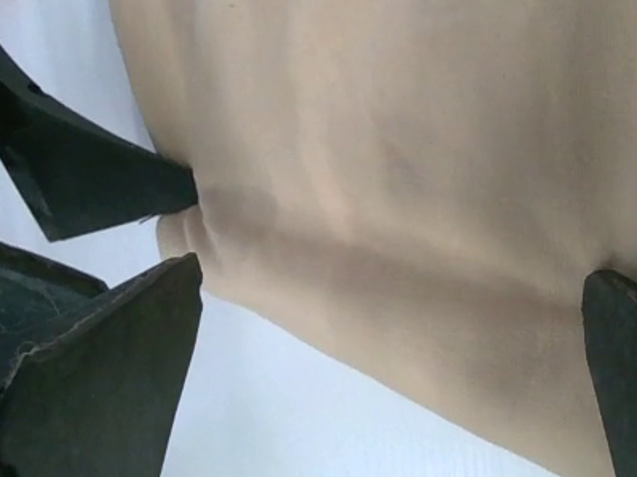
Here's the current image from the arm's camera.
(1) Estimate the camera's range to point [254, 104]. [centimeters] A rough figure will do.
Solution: 24
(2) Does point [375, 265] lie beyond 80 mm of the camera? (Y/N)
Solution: Y
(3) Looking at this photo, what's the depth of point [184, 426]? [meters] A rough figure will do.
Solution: 0.39
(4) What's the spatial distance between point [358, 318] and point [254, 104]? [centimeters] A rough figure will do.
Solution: 8
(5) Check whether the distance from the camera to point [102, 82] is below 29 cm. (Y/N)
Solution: N
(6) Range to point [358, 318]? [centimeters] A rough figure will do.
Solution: 20
